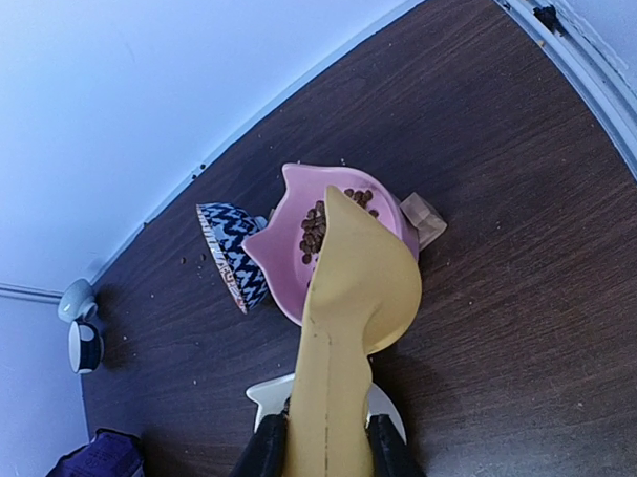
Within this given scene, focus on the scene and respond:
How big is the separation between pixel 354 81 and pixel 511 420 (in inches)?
13.77

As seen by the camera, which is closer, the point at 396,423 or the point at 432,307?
the point at 396,423

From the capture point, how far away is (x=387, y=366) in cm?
27.4

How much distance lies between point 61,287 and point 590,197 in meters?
1.09

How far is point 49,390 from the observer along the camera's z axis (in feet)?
2.28

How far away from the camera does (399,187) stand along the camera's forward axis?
0.986 ft

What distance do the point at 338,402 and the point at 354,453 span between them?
0.051ft

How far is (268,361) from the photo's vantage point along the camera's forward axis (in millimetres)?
354

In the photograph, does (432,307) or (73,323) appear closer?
(432,307)

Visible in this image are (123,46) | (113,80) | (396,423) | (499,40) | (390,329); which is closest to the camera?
(390,329)

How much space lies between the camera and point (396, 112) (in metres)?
0.32

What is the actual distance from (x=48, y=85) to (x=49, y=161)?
0.15 metres

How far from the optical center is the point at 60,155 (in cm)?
42.5

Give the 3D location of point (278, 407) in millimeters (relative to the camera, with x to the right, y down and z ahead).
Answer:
(-35, 146, 284)

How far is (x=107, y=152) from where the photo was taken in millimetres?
451

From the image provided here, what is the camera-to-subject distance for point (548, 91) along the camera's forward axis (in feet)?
0.75

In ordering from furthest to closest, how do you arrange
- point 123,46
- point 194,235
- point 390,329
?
point 194,235, point 123,46, point 390,329

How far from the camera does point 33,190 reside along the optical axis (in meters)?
0.46

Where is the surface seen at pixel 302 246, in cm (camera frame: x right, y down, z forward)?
(-1.4, 0.7, 31.4)

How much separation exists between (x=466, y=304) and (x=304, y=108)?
27.9 cm

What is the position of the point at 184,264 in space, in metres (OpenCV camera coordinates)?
(-0.192, 0.037, 0.485)

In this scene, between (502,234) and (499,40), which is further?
(499,40)

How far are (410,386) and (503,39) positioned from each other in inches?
12.30
